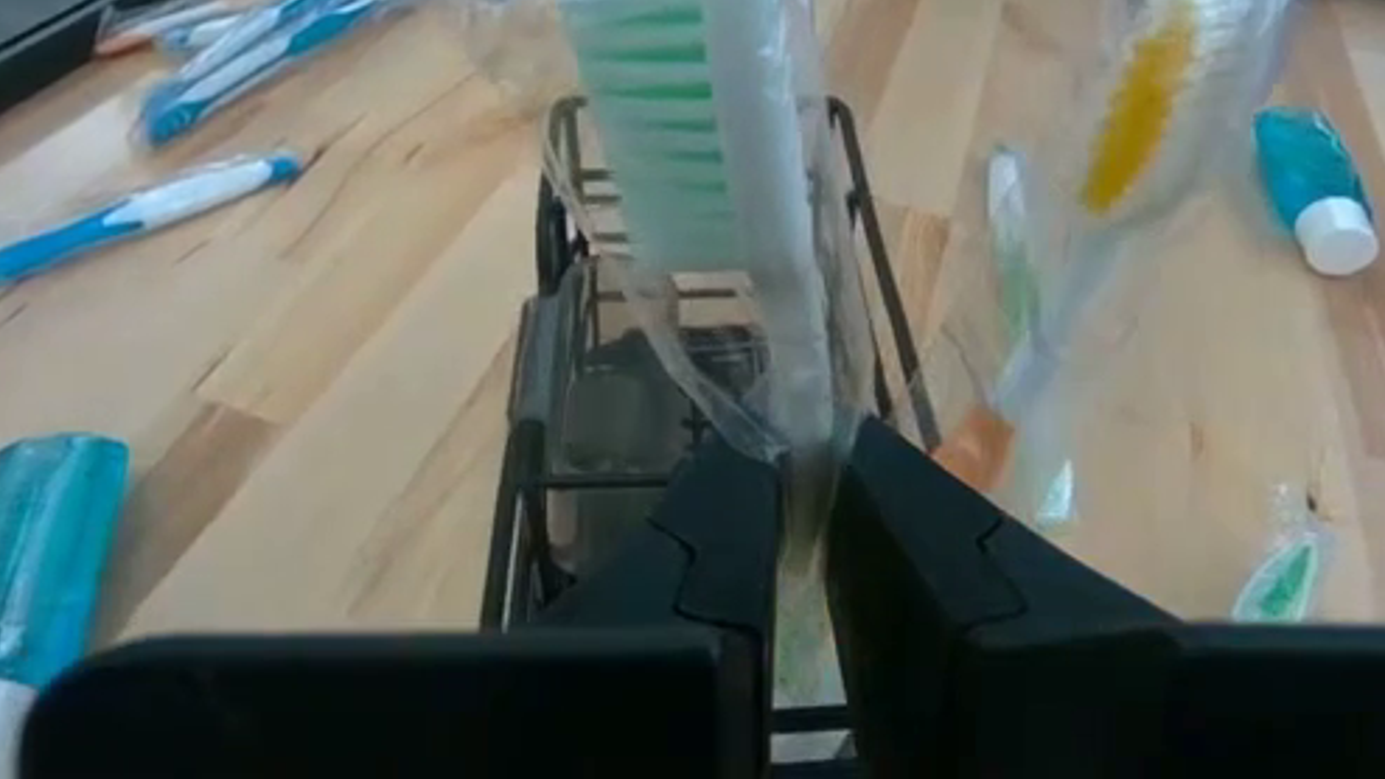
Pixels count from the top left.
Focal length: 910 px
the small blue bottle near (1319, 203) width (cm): 3.4
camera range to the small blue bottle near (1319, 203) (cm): 34.1
